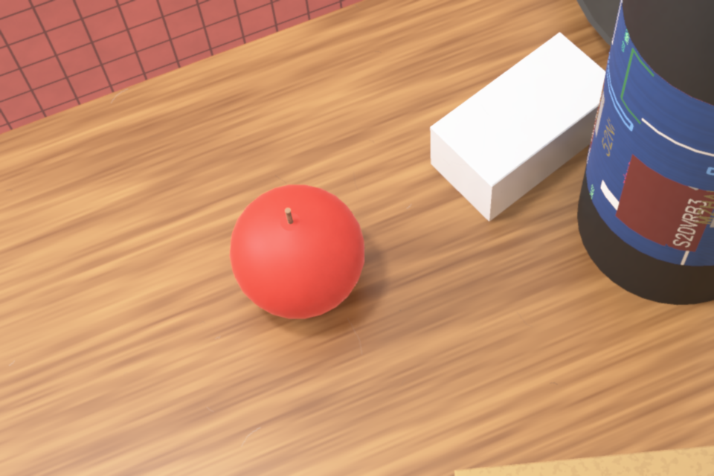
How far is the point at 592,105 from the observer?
1.774ft

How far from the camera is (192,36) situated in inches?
41.30

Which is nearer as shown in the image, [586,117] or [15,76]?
[586,117]

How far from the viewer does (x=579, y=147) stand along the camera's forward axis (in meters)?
0.56

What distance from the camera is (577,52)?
21.85 inches

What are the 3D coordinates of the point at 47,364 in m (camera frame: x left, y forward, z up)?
(0.141, 0.534, -0.058)

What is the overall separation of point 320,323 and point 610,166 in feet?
0.49

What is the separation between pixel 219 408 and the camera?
51.9 centimetres

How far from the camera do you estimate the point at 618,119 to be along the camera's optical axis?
0.45 m

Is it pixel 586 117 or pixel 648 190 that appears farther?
pixel 586 117

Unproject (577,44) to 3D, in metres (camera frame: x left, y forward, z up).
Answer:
(-0.112, 0.598, 0.098)

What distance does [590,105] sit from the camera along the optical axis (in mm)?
541

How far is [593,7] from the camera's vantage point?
0.58 metres

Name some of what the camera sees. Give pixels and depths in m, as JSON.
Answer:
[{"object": "block", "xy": [519, 126], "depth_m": 0.538}]

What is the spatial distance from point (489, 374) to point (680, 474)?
9.3cm

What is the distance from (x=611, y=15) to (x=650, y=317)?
0.16 meters

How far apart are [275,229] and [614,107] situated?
14.9cm

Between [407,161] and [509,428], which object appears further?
[407,161]
